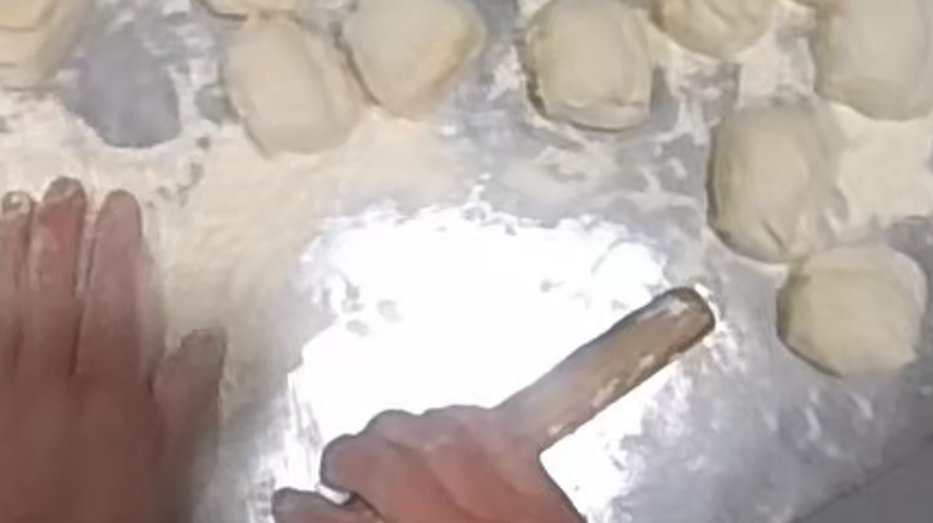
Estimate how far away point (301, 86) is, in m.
0.517
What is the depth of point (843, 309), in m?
0.520
